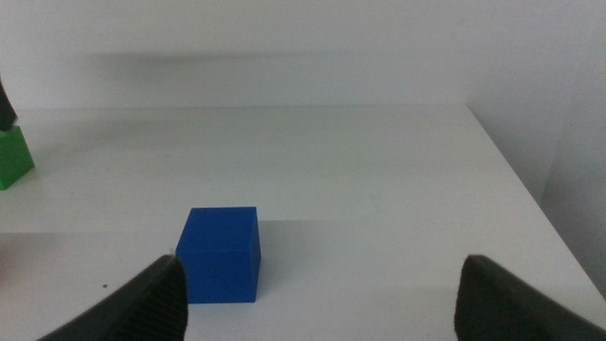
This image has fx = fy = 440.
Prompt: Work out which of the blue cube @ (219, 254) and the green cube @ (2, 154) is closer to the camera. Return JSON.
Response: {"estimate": "blue cube"}

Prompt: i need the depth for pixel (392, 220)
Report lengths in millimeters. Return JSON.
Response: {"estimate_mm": 396}

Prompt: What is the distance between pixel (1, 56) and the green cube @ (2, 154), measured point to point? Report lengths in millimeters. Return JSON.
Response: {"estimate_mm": 226}

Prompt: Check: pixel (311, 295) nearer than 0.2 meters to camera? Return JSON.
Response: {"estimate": false}

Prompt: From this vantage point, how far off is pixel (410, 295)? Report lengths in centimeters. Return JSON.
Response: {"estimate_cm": 32.0}

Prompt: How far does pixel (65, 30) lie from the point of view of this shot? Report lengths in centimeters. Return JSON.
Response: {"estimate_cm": 57.4}

